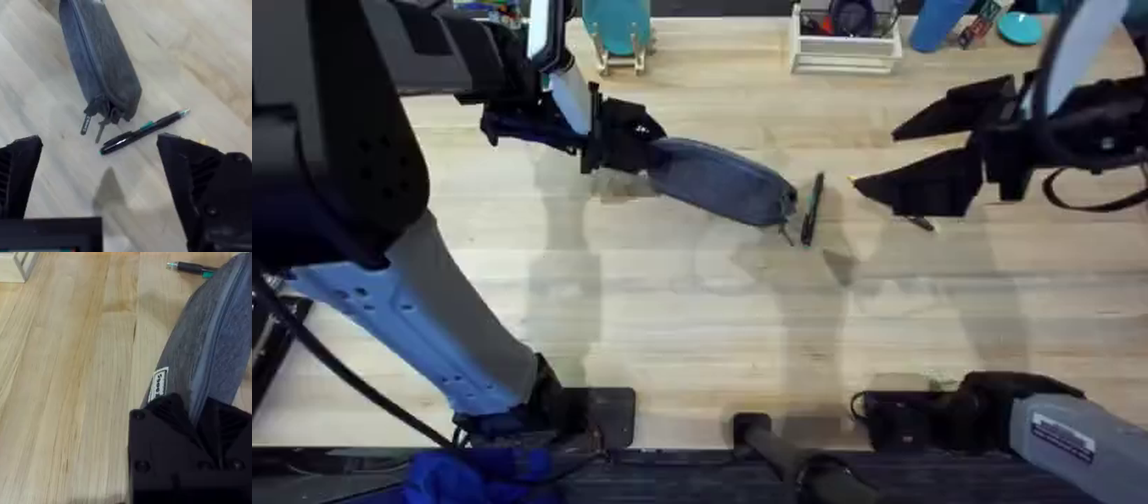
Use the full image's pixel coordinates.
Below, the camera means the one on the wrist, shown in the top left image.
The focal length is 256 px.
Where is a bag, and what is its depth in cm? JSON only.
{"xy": [98, 57], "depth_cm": 32.2}
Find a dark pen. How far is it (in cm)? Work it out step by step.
Position in the image: (143, 131)
Edge pixels: (100, 150), (189, 111)
Span in pixels = sqrt((189 - 100)^2 + (150 - 111)^2) = 97 px
Real span ≈ 14.1 cm
Distance = focal length * real span / span in pixels = 256 * 14.1 / 97 = 37.2 cm
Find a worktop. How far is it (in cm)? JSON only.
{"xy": [235, 77], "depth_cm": 36.7}
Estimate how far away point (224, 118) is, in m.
0.360
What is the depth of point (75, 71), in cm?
38.1
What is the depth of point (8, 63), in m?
0.465
